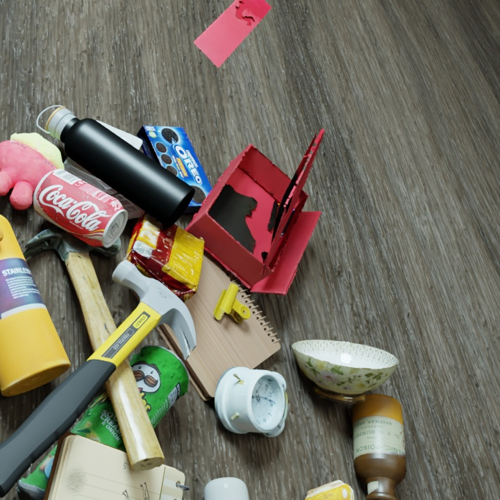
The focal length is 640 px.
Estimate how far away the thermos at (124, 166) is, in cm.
83.8
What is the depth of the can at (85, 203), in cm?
77.3
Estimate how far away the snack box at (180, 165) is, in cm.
97.5
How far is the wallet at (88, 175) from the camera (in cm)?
90.4
